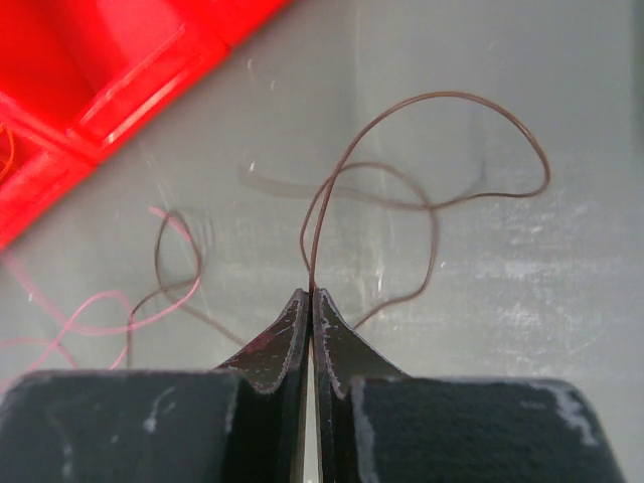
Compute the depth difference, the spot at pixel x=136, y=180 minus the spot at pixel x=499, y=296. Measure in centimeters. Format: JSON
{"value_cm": 5.0}
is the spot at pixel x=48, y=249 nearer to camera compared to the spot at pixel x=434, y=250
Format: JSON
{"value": false}
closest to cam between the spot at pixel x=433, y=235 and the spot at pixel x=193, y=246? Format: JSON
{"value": "spot at pixel x=433, y=235"}
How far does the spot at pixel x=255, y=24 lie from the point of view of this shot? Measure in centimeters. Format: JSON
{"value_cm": 22.1}
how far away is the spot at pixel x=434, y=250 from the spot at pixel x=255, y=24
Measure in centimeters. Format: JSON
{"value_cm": 16.9}
